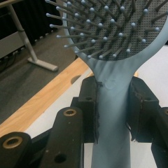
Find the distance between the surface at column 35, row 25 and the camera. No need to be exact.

224 cm

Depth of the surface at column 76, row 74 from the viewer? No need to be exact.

50 cm

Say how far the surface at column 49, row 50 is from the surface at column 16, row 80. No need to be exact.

63 cm

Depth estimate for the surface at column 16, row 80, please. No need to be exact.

172 cm

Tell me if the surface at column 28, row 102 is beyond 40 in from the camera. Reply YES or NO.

NO

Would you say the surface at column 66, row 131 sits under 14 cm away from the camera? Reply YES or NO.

YES

